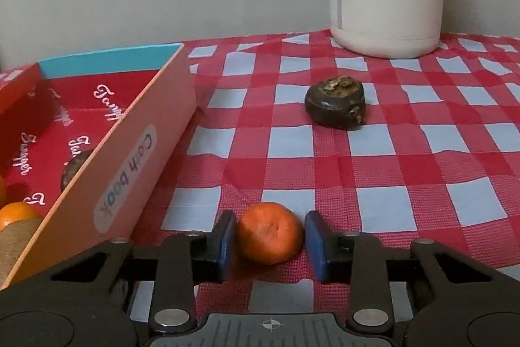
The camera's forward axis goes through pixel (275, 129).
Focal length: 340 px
how far is the tangerine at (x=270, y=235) from the camera along each axis (x right, y down, z forward)? give three numbers in millimeters.
(-1, 41, 139)

